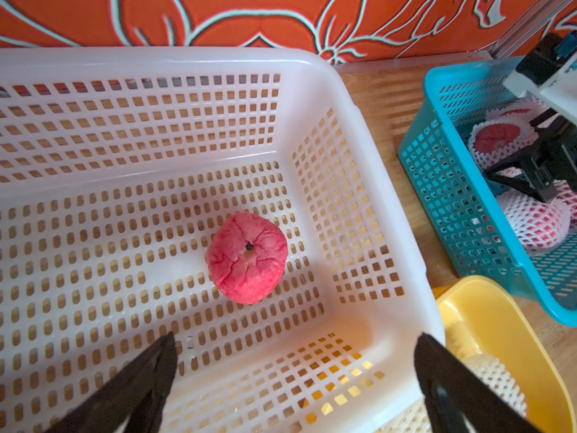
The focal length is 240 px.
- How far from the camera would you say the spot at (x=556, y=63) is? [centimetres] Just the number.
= 22.4
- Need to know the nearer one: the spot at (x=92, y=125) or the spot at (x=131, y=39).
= spot at (x=92, y=125)
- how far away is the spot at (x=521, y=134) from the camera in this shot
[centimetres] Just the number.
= 29.8
